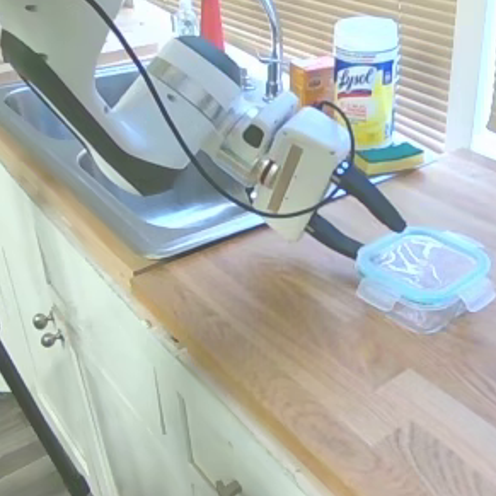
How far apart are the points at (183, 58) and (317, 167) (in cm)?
18.1
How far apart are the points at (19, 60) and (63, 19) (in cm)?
5.5
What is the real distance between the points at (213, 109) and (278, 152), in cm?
9.0
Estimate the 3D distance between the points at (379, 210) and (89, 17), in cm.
35.8
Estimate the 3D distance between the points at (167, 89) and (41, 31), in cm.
17.1
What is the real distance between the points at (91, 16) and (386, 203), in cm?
36.5
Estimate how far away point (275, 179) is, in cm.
80.3
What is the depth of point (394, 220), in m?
0.76
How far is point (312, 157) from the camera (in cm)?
73.9
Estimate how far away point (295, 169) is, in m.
0.77
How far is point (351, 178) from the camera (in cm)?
75.3
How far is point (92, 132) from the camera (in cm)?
61.8
